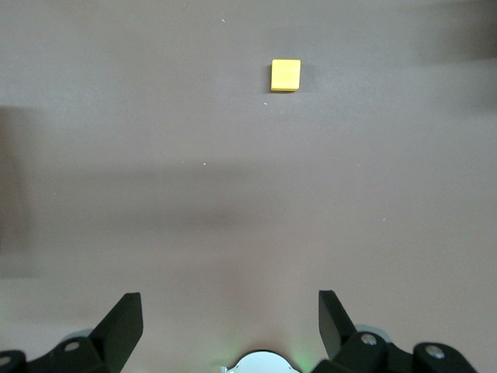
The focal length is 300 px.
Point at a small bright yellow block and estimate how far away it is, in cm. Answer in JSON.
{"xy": [285, 74], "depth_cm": 53.4}
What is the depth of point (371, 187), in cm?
61.0
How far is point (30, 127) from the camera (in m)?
0.628
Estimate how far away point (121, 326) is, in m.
0.125
